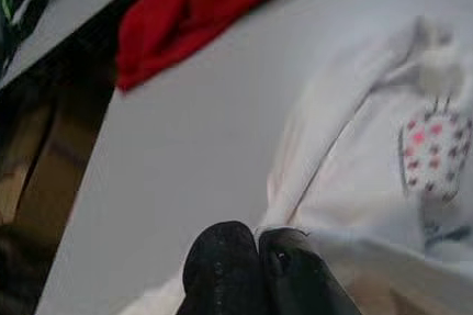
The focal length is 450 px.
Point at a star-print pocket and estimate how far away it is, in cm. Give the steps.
Position in the image: (435, 137)
Opposite edges: (436, 112), (436, 199)
Size in pixels = 199 - 112 = 87 px
Physical size ~ 4.6 cm
Distance = focal length * physical size / size in pixels = 450 * 4.6 / 87 = 23.8 cm
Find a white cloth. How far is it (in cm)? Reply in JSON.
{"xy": [337, 187], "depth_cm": 24.3}
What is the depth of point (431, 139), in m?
0.232
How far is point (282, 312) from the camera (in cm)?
6.7
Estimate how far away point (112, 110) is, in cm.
65.7
